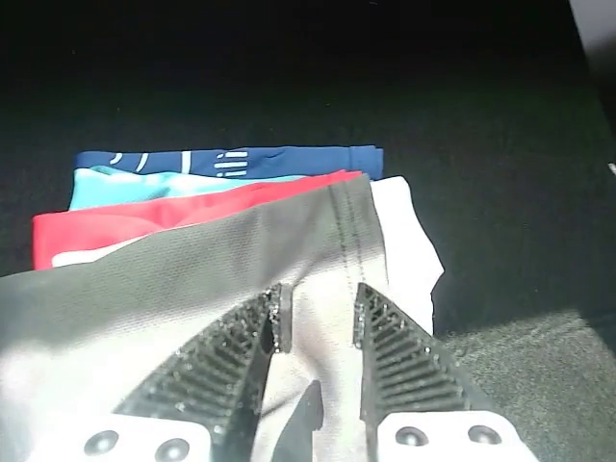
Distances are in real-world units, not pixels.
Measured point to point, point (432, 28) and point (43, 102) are 0.303 m apart.
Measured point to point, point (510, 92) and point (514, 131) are 0.036 m apart.
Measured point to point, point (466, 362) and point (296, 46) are 0.264 m apart.
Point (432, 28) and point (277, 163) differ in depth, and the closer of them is point (277, 163).
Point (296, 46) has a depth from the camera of 0.337 m.
